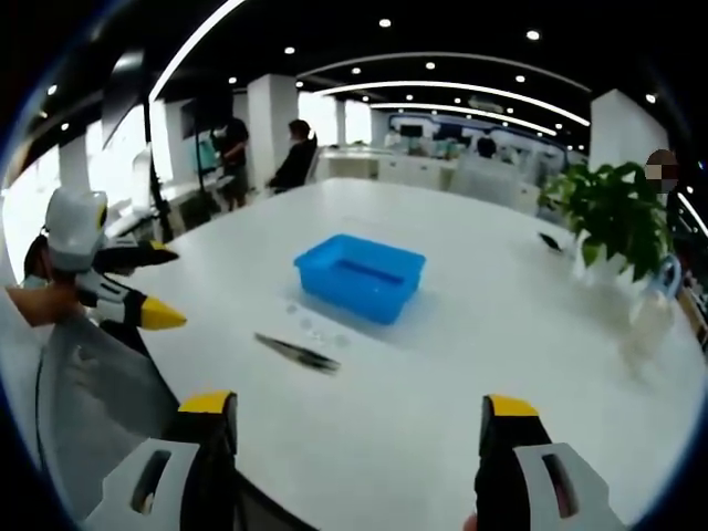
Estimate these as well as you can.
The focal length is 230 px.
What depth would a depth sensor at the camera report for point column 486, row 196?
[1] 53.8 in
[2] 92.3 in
[1]
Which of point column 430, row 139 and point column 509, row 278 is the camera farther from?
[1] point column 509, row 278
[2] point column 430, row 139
[2]
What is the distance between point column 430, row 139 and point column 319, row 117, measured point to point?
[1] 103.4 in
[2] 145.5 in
[1]
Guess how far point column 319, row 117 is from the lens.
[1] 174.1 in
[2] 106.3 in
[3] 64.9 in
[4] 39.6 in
[1]
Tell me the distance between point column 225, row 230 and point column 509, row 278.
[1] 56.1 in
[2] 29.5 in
[2]
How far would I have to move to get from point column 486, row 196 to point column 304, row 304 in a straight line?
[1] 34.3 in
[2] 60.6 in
[2]
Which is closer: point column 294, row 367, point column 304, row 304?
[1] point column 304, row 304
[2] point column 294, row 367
[2]
